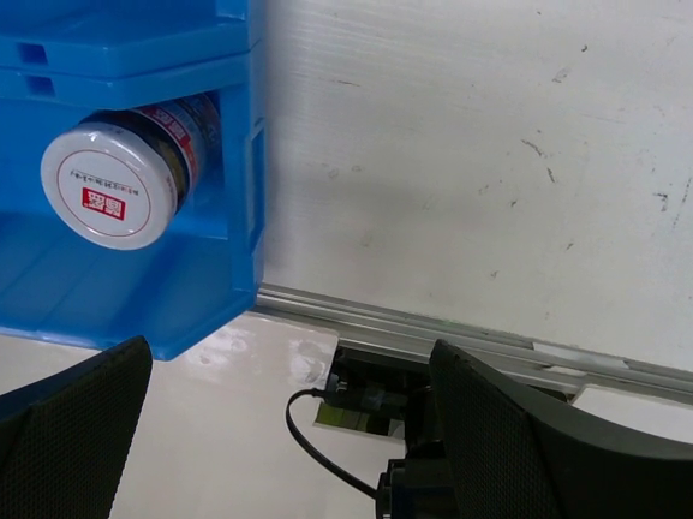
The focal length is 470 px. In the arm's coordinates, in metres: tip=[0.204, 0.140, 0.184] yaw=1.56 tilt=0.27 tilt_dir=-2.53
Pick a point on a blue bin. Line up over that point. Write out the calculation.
Blue bin: at (9, 270)
Where the gripper would land: (347, 145)
Error right in the picture ≈ -0.207 m
Error up in the picture ≈ -0.069 m
Picture right, in the arm's axes = (cos(yaw), sin(yaw)) = (cos(1.56), sin(1.56)) = (0.011, 1.000)
Picture up, in the arm's axes = (-sin(yaw), cos(yaw)) = (-1.000, 0.011)
Move = error right * picture right + error up * picture up = -0.207 * (0.011, 1.000) + (-0.069) * (-1.000, 0.011) = (0.067, -0.208) m
Target = tip + move = (0.204, 0.140) + (0.067, -0.208) = (0.271, -0.068) m
Length of the move = sqrt(0.067^2 + (-0.208)^2) = 0.219 m
Already lined up (within 0.02 m)? 0.219 >= 0.02, so no
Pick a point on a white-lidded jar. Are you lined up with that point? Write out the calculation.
White-lidded jar: at (120, 173)
Where the gripper would land: (347, 145)
Error right in the picture ≈ -0.090 m
Error up in the picture ≈ 0.019 m (measured in the arm's xy plane; from this camera angle, the point appears below the landing spot)
Picture right, in the arm's axes = (cos(yaw), sin(yaw)) = (cos(1.56), sin(1.56)) = (0.011, 1.000)
Picture up, in the arm's axes = (-sin(yaw), cos(yaw)) = (-1.000, 0.011)
Move = error right * picture right + error up * picture up = -0.090 * (0.011, 1.000) + 0.019 * (-1.000, 0.011) = (-0.020, -0.090) m
Target = tip + move = (0.204, 0.140) + (-0.020, -0.090) = (0.184, 0.050) m
Length of the move = sqrt((-0.020)^2 + (-0.090)^2) = 0.092 m
Lined up (within 0.02 m)? 0.092 >= 0.02, so no
